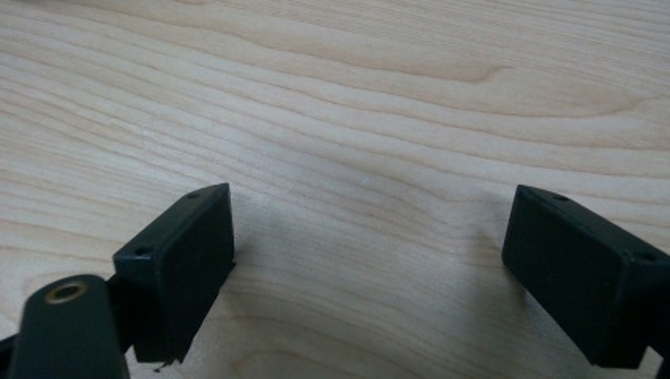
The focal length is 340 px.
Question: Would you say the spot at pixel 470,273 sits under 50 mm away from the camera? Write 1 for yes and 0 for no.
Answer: 0

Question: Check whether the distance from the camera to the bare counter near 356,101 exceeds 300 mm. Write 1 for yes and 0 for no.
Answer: 0

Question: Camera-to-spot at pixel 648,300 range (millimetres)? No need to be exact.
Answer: 59

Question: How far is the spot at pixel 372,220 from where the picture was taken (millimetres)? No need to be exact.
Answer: 108

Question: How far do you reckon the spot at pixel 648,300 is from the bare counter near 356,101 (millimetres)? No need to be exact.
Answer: 99

